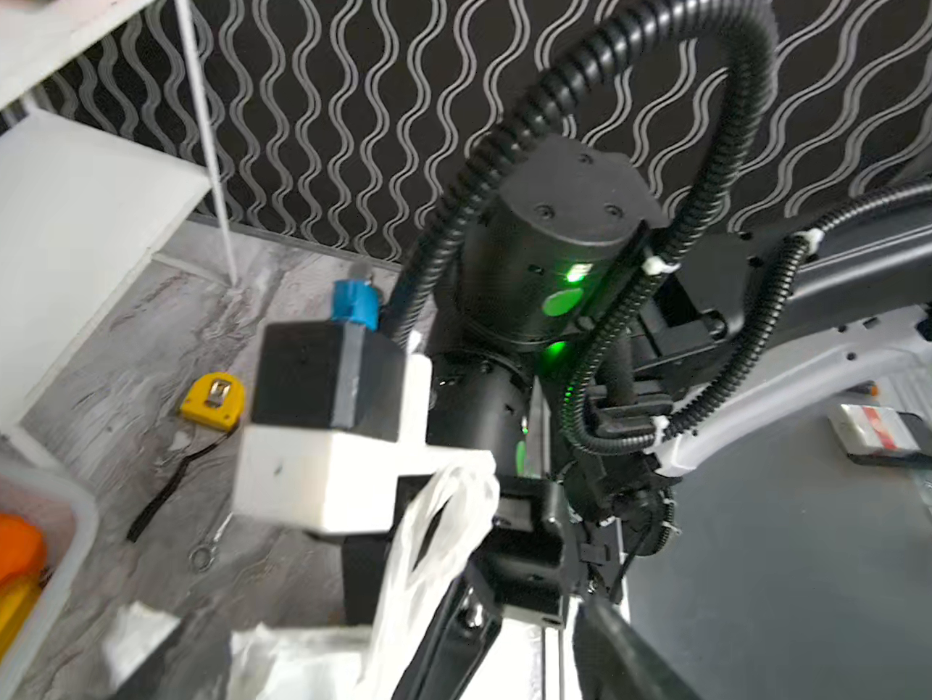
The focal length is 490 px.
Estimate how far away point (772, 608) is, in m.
0.519
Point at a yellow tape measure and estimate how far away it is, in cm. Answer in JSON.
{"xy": [212, 406], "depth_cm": 51.5}
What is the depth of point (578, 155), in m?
0.183
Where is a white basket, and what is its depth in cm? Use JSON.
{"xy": [53, 503], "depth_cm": 37.7}
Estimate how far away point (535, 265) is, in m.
0.165
